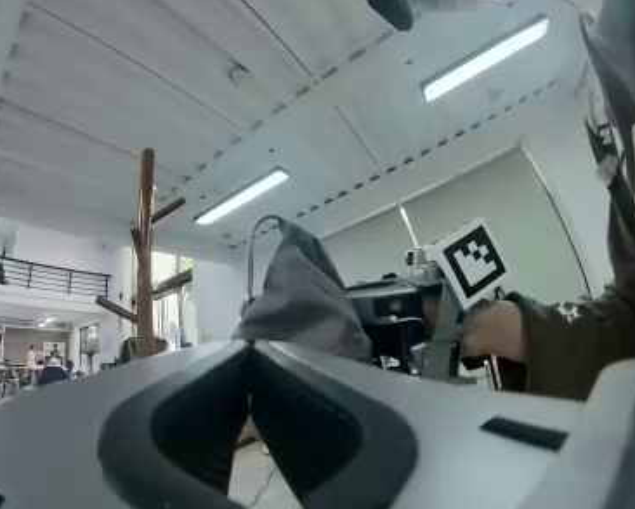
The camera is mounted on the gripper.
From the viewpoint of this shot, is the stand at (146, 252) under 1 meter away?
yes
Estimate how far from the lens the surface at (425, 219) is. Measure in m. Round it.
3.5 meters from the camera.
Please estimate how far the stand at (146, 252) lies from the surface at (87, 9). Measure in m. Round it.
About 1.5 meters.
